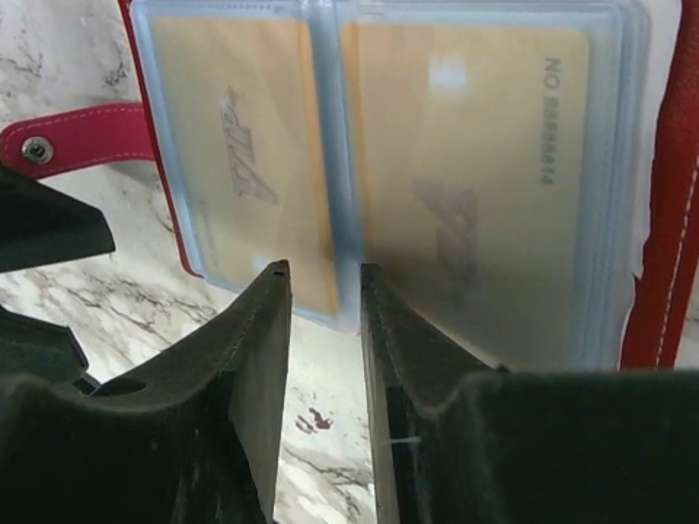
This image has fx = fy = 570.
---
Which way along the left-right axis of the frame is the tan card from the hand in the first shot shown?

left

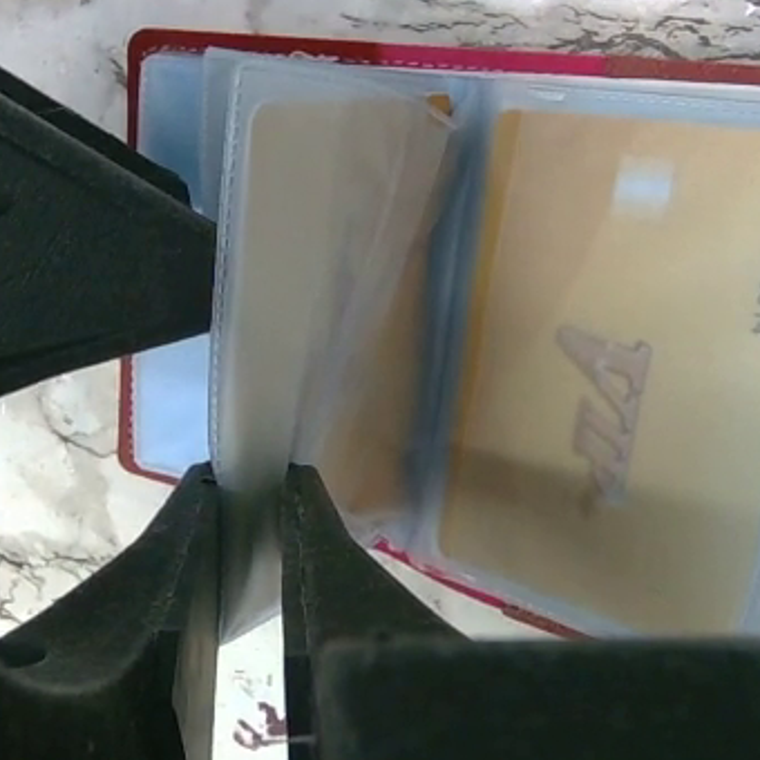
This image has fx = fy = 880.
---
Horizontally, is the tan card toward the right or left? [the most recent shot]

right

